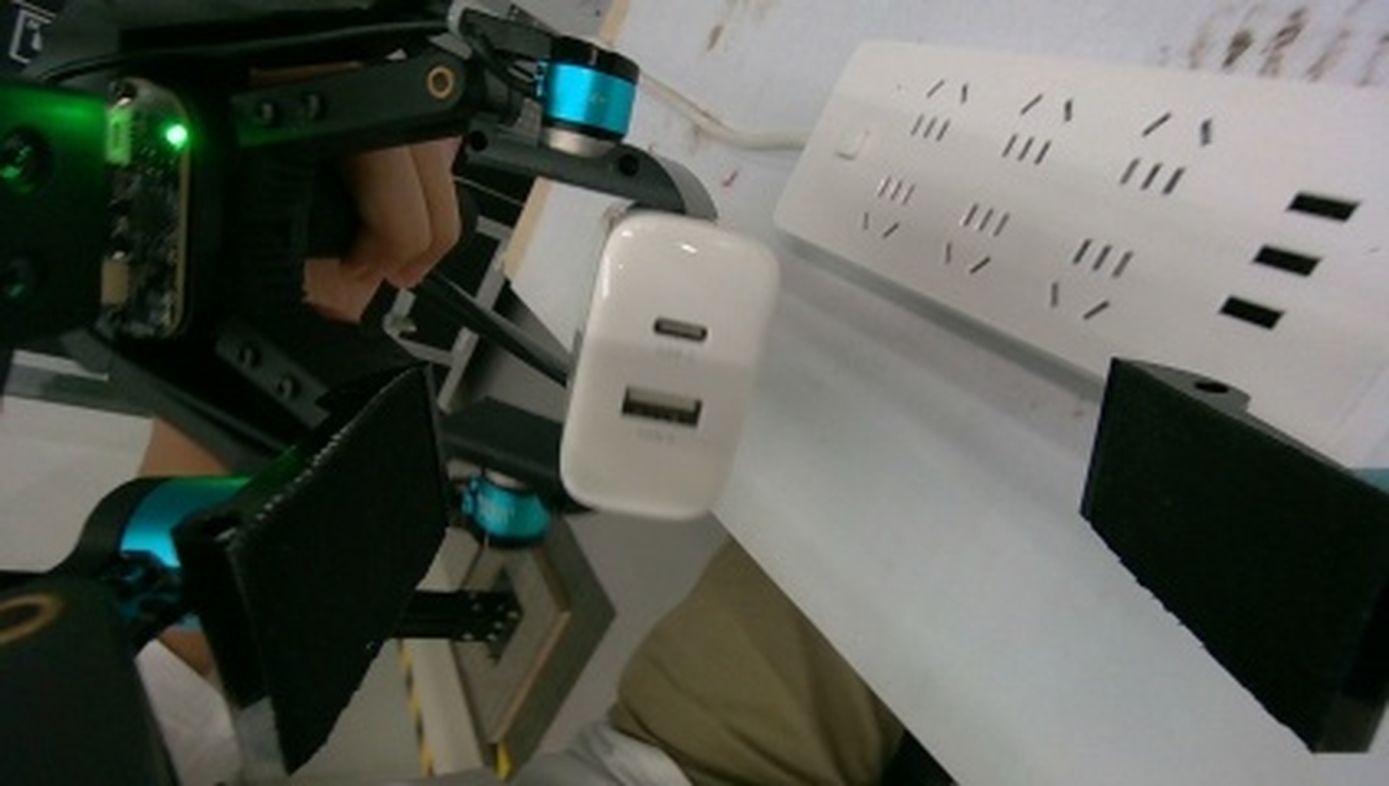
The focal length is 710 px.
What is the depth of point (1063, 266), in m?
0.212
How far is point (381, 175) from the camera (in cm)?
17.5
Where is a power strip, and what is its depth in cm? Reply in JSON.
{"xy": [1122, 207], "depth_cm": 20.2}
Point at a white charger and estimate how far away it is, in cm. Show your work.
Pixel: (673, 338)
Edge pixels: (629, 513), (702, 221)
Apparent size = √((702 − 629)² + (513 − 221)²) = 301 px
Real size ≈ 5.1 cm
Distance from the camera = focal length × real size / apparent size = 710 × 5.1 / 301 = 12.0 cm
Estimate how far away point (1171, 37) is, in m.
0.231
